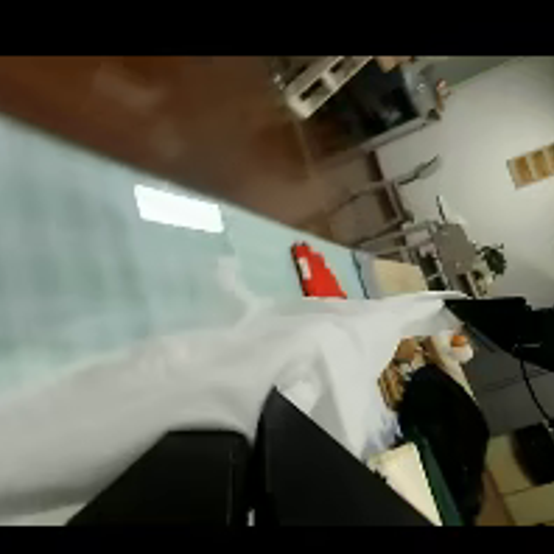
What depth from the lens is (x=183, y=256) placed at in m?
0.979

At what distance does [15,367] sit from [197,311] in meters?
0.374

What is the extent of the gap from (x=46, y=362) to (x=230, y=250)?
1.764 ft

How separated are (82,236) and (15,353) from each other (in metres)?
0.202

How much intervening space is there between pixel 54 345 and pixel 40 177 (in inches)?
7.97

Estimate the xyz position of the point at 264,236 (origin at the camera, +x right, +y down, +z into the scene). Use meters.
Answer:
(-0.025, -0.079, 1.314)

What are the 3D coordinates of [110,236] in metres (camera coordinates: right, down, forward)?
(-0.205, -0.050, 0.825)

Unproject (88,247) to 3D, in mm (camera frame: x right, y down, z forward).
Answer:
(-218, -34, 773)

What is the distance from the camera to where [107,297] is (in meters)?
0.773

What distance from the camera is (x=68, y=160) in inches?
31.79

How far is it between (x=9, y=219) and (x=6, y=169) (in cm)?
6.2

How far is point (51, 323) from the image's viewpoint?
66.7 centimetres

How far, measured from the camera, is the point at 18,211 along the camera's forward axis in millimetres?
689

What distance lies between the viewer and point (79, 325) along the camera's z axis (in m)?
0.705

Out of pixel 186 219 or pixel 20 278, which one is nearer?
pixel 20 278

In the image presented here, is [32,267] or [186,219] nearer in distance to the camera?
[32,267]

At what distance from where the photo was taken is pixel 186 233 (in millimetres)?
1017

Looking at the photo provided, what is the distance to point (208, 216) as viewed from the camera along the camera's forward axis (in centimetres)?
111.9

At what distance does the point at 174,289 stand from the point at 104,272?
14.8 cm

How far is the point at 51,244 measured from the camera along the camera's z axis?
28.16 inches

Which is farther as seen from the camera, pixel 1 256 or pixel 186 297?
pixel 186 297
